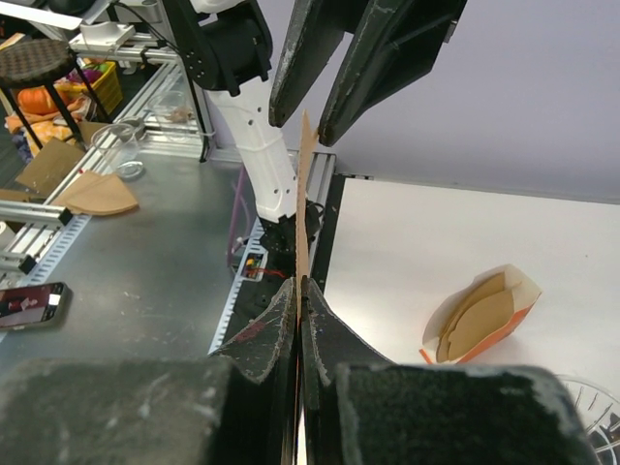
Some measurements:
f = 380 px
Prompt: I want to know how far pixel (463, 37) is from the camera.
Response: 63.5 centimeters.

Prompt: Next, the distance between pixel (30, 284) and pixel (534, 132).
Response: 98.6 centimeters.

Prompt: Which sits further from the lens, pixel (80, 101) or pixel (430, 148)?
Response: Pixel (80, 101).

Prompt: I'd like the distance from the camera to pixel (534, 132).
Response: 73.7 centimeters.

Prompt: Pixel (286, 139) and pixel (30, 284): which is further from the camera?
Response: Pixel (286, 139).

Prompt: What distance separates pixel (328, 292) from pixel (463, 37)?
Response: 48.8 centimeters.

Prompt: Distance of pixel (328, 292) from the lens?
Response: 64.9 centimeters.

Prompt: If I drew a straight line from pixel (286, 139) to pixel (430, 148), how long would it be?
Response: 31.8 centimeters.

